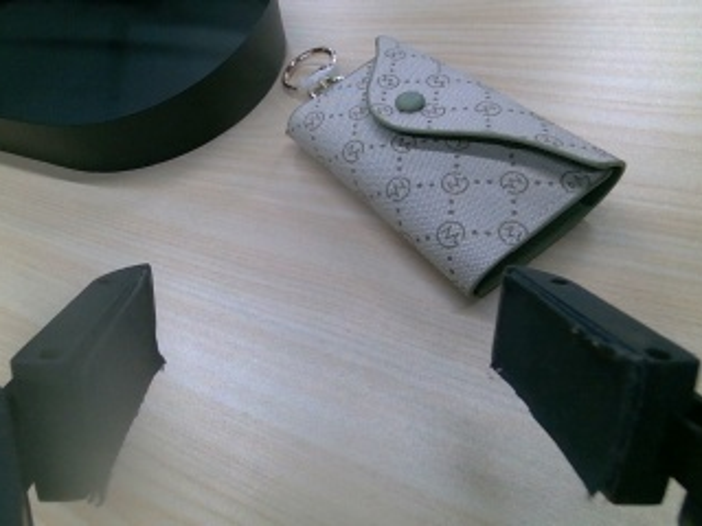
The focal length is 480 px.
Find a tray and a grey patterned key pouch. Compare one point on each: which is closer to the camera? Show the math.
Tray: at (86, 84), depth ≈ 27.0 cm
Grey patterned key pouch: at (472, 174), depth ≈ 15.4 cm
Comparison: 15.4 < 27.0
Closer to the camera: grey patterned key pouch
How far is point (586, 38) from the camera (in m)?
0.209
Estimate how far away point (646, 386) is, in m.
0.063
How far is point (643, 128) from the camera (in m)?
0.178
